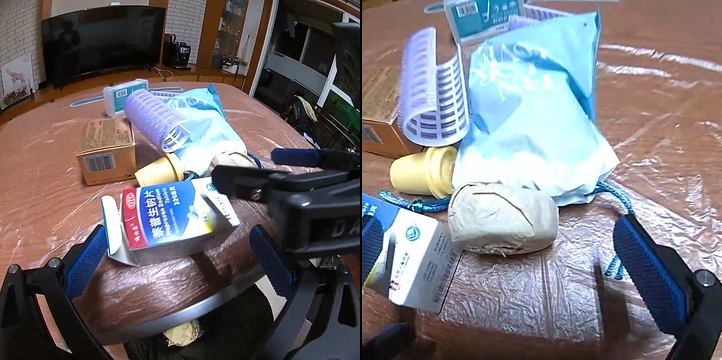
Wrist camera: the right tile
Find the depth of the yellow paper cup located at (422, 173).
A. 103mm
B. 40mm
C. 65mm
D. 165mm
D

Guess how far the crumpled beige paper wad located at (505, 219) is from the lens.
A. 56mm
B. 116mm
B

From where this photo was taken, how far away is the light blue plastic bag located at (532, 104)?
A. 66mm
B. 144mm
B

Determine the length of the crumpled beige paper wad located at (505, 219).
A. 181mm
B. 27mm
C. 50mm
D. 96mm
C

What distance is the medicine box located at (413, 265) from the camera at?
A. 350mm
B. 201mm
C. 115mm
C

